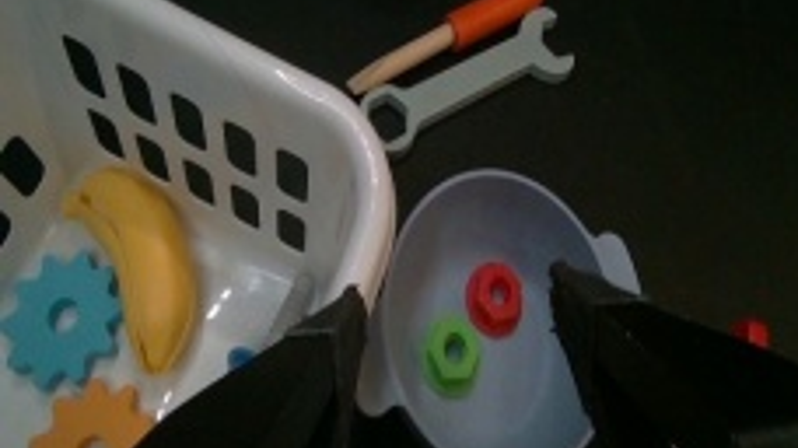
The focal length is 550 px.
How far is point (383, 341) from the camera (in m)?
0.254
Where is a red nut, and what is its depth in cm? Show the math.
Position in the image: (495, 295)
Endpoints: (467, 301), (519, 301)
Size in the image = 519 - 467 = 52 px
Actual size ≈ 3.0 cm
Distance = focal length × actual size / size in the image = 550 × 3.0 / 52 = 31.7 cm
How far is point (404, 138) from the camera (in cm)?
34.5
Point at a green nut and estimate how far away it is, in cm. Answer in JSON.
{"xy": [453, 355], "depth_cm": 30.1}
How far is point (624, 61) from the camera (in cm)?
40.8
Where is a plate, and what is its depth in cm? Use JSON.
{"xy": [516, 411], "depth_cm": 30.2}
